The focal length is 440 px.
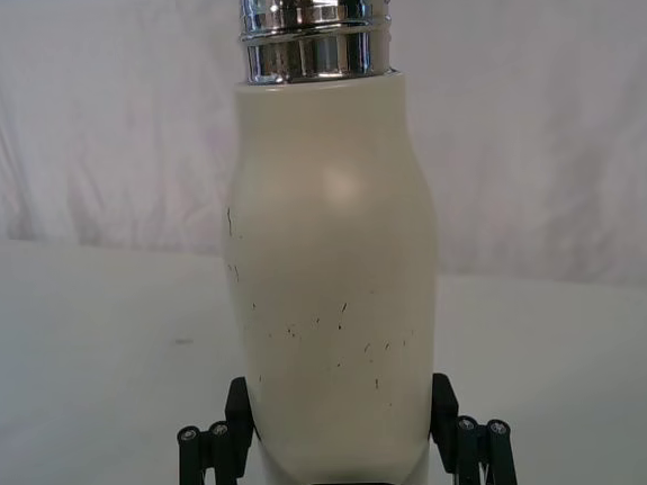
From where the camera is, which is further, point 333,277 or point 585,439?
point 585,439

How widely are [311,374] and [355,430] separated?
0.025 metres

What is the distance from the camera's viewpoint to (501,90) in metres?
0.432

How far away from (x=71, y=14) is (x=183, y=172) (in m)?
0.224

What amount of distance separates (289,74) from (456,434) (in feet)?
0.404

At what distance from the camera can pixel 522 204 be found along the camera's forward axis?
1.537ft

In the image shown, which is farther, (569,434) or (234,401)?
(569,434)

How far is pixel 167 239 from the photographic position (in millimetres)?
613

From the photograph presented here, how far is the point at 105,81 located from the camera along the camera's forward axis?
1.791ft

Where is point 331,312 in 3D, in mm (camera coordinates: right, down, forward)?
(2, 19, 118)

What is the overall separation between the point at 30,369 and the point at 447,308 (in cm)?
36.5

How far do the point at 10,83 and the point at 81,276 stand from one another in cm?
28.6

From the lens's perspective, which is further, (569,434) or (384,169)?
(569,434)

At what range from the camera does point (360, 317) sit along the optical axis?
0.120 m

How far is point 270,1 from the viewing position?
0.349ft

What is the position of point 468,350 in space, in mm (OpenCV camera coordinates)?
(117, 87, 354)

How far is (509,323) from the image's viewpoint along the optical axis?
1.275 ft

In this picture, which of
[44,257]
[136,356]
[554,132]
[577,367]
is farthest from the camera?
[44,257]

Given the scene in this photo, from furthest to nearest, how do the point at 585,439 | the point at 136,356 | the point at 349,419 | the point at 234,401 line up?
the point at 136,356 → the point at 585,439 → the point at 234,401 → the point at 349,419

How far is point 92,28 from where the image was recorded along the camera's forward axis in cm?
52.5

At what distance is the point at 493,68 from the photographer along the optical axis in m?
0.427

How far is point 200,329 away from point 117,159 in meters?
0.305

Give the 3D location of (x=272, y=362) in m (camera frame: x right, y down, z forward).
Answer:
(-0.015, 0.035, 0.130)
